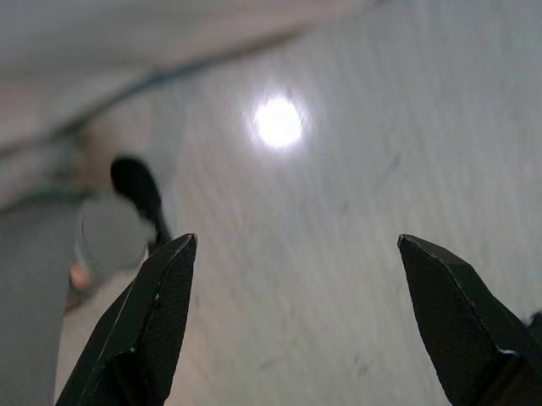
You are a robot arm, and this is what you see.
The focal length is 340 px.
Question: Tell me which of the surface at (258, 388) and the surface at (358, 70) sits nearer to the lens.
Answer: The surface at (358, 70)

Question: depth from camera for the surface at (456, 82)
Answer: 673 millimeters

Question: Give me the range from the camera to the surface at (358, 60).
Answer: 639 millimeters

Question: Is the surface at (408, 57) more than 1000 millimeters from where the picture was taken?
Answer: No

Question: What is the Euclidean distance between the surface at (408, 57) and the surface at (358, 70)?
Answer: 105 millimeters

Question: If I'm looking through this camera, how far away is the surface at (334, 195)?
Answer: 675 millimeters

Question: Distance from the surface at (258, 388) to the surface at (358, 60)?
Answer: 711 millimeters

